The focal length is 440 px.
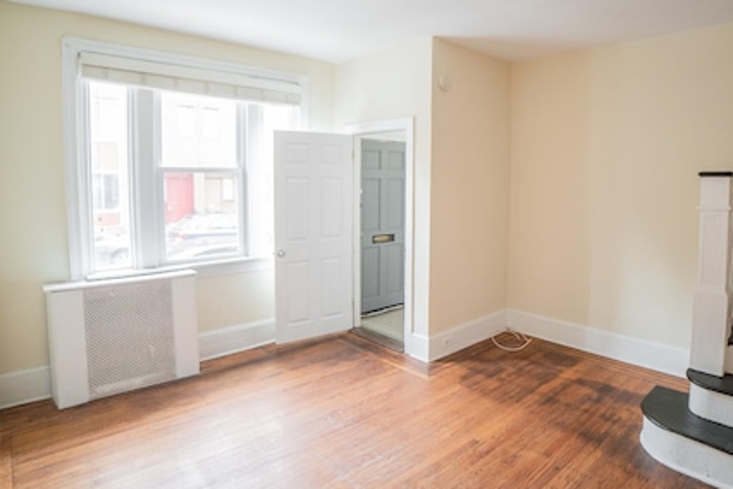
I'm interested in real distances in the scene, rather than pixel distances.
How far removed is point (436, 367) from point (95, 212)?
117 inches

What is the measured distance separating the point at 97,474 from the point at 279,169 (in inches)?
97.3

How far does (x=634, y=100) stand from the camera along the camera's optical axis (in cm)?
335

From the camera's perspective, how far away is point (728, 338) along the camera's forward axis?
96.3 inches

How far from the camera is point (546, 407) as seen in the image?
3022 mm

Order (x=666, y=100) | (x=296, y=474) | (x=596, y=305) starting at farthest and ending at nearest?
(x=596, y=305) → (x=666, y=100) → (x=296, y=474)

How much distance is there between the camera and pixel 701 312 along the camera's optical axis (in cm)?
241

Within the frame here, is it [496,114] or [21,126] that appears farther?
[496,114]

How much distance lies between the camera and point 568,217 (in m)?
3.92

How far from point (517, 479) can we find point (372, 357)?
6.02ft

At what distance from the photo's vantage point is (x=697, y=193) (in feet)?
10.2

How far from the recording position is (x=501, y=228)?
4.35 metres

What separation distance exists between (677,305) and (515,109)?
232cm

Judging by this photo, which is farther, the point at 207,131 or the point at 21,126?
the point at 207,131

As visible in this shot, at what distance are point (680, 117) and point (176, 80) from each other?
412 centimetres

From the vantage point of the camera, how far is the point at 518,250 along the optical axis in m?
4.37

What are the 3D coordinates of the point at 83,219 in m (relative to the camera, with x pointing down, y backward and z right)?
(-0.22, -3.60, -2.10)

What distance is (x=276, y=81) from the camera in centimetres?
422

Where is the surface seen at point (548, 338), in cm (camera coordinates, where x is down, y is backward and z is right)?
(91, -420, 182)

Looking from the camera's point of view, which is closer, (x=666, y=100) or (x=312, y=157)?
(x=666, y=100)

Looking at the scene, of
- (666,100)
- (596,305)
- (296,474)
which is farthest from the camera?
(596,305)

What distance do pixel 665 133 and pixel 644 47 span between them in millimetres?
741

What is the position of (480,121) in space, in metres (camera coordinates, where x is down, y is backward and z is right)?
(-1.18, -3.97, 1.11)
